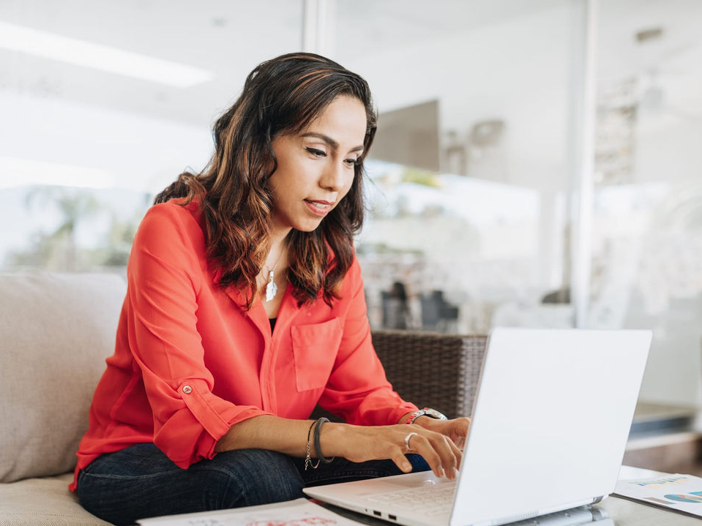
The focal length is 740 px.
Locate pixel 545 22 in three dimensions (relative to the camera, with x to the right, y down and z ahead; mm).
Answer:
(929, -1152, 3605)

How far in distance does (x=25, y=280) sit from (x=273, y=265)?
0.60 metres

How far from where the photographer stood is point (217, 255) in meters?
1.31

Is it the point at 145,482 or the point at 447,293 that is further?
the point at 447,293

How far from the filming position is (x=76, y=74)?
7.54 feet

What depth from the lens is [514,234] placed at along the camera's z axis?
347 cm

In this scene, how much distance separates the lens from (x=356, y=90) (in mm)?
1374

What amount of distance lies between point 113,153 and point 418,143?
132cm

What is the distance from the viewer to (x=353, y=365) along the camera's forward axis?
151 cm

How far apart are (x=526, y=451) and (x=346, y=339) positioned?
0.71 m

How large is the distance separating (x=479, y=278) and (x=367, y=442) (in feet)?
7.95

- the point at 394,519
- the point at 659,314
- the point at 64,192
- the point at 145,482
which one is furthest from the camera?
the point at 659,314

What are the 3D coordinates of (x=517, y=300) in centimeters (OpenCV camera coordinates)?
(76, 17, 347)

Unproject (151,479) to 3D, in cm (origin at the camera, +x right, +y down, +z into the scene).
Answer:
(-30, 33, 110)

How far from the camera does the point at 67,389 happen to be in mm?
1514

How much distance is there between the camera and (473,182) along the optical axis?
335cm

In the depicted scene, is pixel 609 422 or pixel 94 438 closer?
pixel 609 422

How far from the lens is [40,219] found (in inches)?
87.9

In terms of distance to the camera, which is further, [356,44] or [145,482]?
[356,44]

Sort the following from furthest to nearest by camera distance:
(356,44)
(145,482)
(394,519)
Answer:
(356,44) > (145,482) > (394,519)

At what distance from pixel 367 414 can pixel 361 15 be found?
202cm

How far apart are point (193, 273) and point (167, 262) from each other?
0.19 feet

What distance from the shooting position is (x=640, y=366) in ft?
3.28
